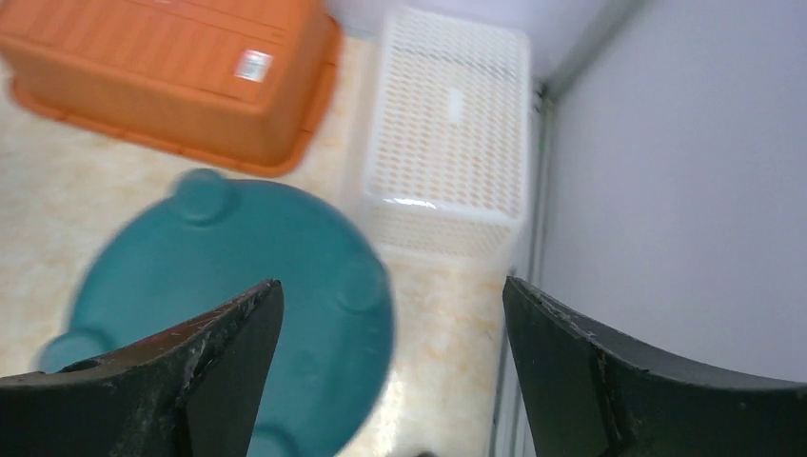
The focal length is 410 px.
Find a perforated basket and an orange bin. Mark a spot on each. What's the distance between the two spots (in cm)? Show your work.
Perforated basket: pixel (435, 192), depth ≈ 46.8 cm
Orange bin: pixel (197, 78), depth ≈ 45.7 cm
Offset across the image ≈ 29.6 cm
Depth offset = 46.8 - 45.7 = 1.1 cm
Straight-line distance = sqrt(offset across the image^2 + depth offset^2) = sqrt(29.6^2 + 1.1^2) = 29.6 cm
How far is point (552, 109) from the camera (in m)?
0.665
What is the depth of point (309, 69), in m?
0.545
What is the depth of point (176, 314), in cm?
23.1
